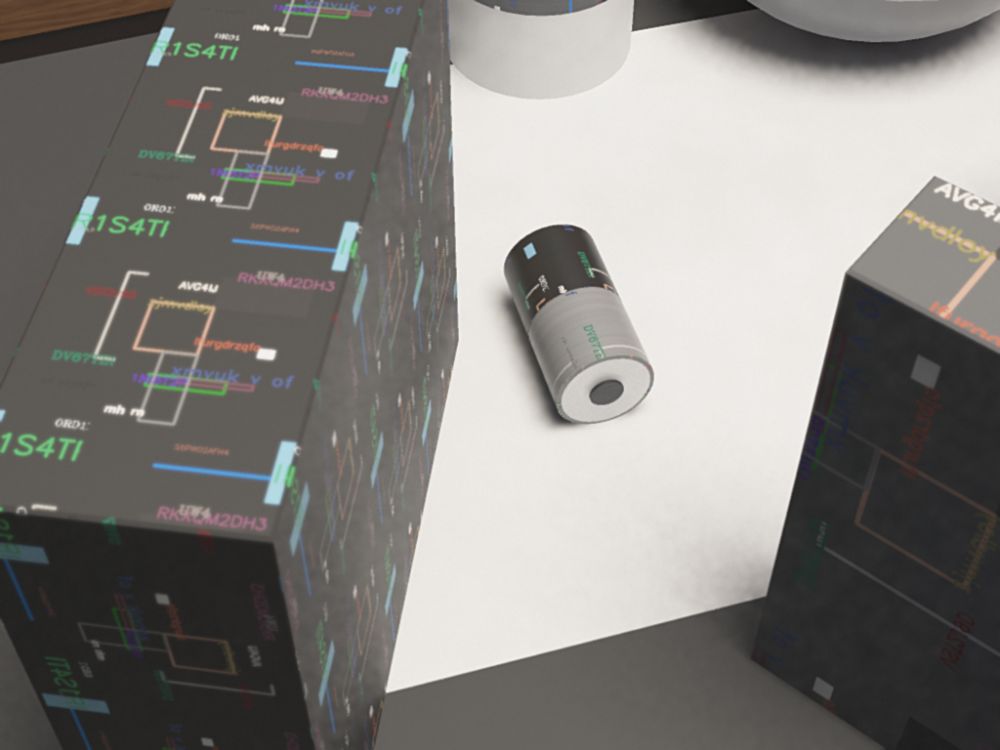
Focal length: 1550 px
the battery est. width ... 1.2 inches.
the battery long side ... 2.7 inches.
